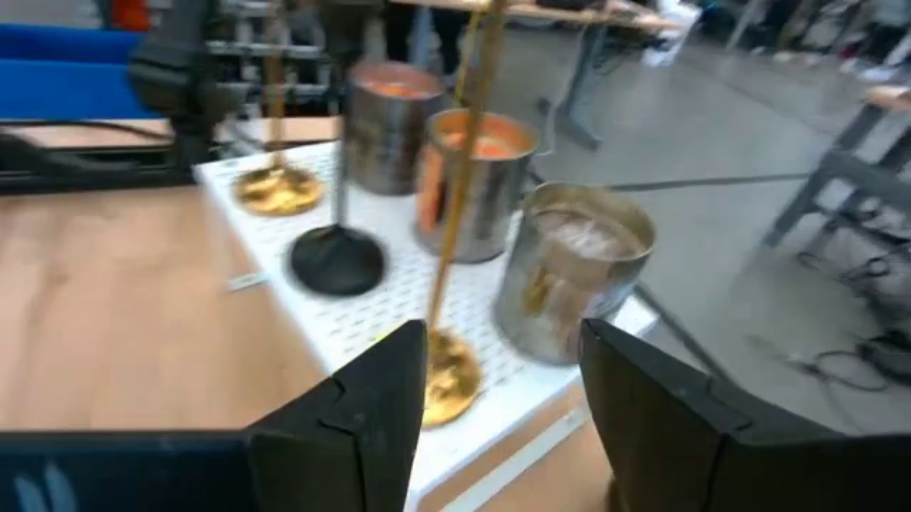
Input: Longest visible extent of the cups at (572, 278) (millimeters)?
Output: 112 mm
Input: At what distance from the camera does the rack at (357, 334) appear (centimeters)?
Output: 27.3 cm
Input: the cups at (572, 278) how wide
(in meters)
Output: 0.068 m
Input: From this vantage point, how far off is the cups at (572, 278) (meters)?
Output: 0.240 m
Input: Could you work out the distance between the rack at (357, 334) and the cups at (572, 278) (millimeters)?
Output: 129 mm
